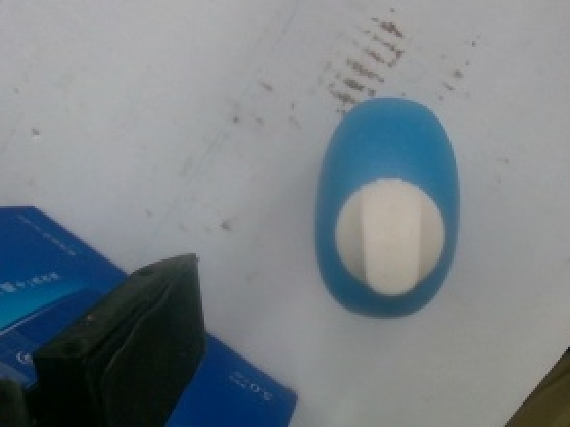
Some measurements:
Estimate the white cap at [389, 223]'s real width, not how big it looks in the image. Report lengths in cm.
3.1 centimetres

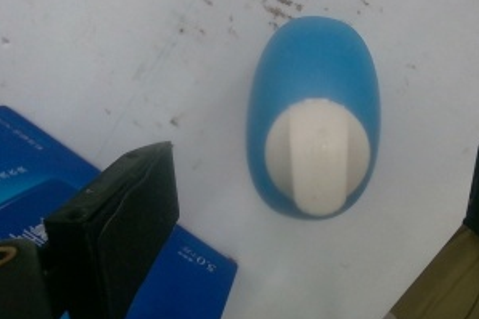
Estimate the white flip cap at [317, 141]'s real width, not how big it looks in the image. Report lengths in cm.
3.1 centimetres

